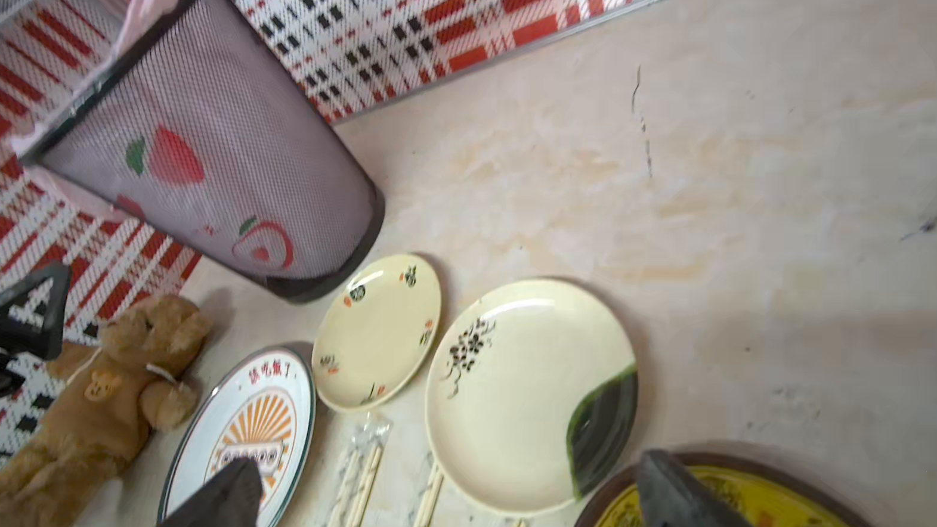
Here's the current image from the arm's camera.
Lateral offset, tool tip to the cream flower plate at pixel <378, 327>? Tell me briefly. Probably 0.069 m left.
how far ahead of the gripper tips is the cream flower plate at pixel <378, 327> along its axis
Tell me briefly. 0.273 m in the pointing direction.
